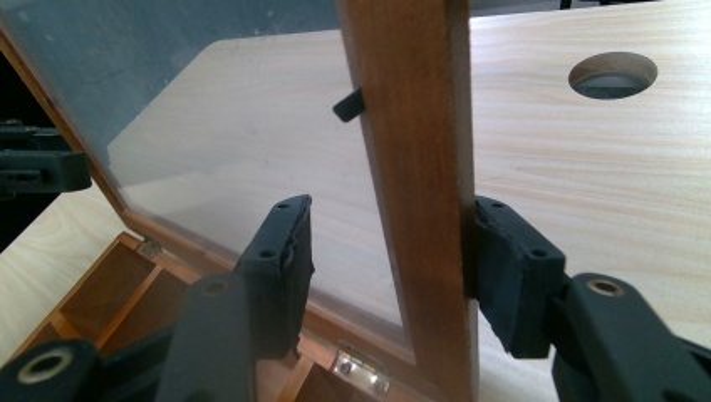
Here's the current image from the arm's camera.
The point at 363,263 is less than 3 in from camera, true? Nope.
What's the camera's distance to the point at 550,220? Close to 8.1 in.
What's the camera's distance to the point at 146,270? The depth is 10.9 in.
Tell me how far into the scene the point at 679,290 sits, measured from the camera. Approximately 6.4 in.
